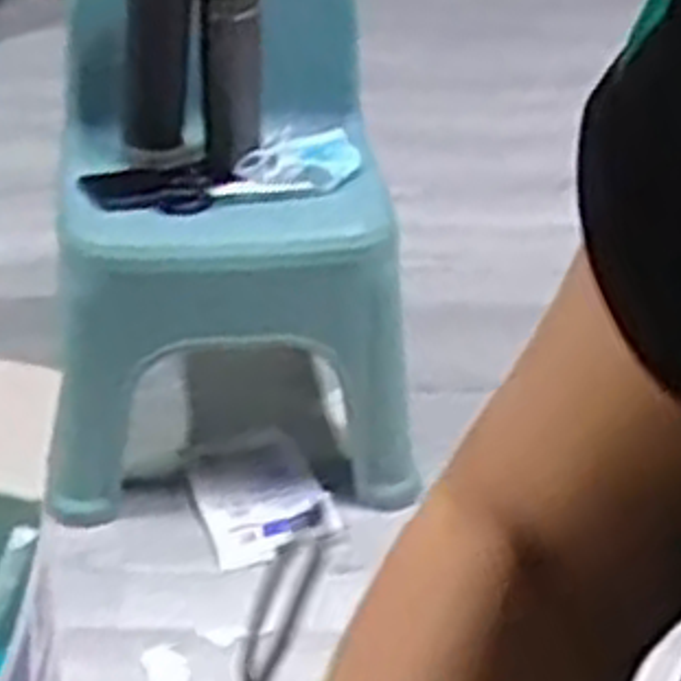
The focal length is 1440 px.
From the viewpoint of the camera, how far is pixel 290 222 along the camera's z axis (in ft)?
5.034

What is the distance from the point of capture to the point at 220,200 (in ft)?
5.023

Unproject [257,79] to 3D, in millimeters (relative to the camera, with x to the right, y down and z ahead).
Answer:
(-94, -294, 1630)

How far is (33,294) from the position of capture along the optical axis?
2.041 meters

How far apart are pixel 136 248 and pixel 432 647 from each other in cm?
112.9

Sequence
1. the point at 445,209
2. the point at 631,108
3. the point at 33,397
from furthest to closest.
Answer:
the point at 445,209, the point at 33,397, the point at 631,108

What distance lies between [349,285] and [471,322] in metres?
0.381

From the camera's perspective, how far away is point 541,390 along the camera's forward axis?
1.293 ft

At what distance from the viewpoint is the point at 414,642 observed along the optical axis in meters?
0.388

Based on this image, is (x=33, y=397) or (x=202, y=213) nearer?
(x=33, y=397)

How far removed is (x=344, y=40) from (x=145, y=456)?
0.549 m

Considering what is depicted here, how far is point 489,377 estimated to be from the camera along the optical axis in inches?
73.10

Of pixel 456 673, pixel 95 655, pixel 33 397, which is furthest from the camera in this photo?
pixel 95 655

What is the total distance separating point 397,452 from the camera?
160.9 cm

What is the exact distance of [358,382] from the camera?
1573mm

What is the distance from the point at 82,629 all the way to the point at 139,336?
11.94 inches

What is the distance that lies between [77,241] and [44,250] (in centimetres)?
66.8

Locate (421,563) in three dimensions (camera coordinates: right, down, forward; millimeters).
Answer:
(22, 62, 401)

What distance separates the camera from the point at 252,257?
1.510m

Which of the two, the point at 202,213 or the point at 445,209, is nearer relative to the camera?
the point at 202,213

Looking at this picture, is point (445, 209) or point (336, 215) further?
point (445, 209)

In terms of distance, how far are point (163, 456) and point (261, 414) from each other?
0.128 m

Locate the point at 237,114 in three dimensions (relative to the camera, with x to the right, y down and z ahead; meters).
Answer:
(-0.116, -0.253, 1.622)
